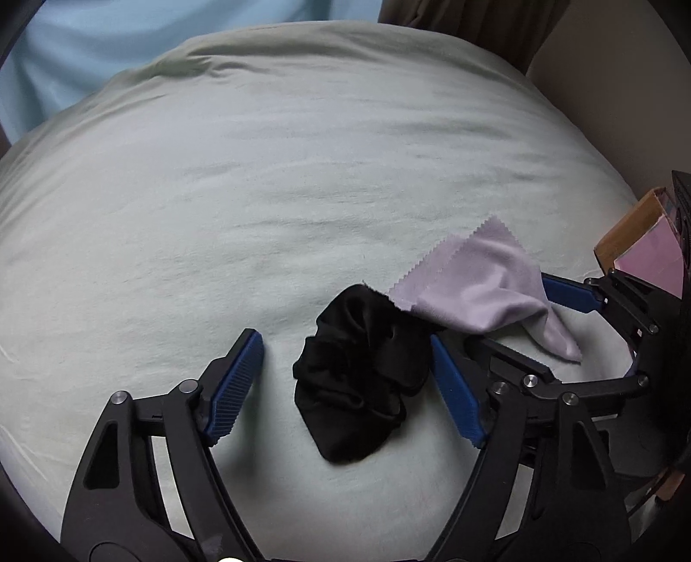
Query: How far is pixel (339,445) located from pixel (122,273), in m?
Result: 0.141 m.
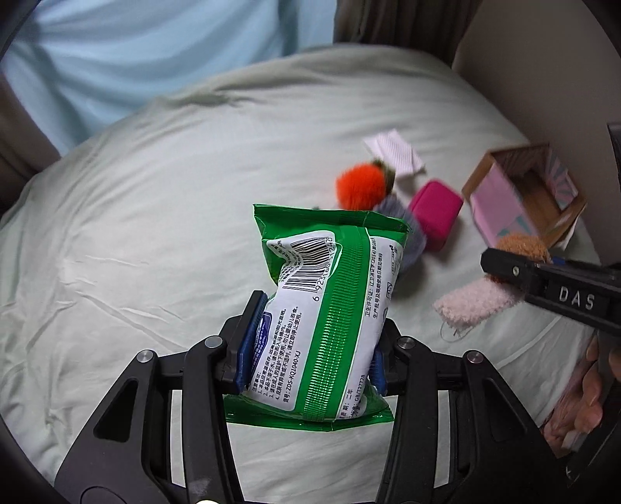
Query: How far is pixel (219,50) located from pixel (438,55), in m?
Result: 0.858 m.
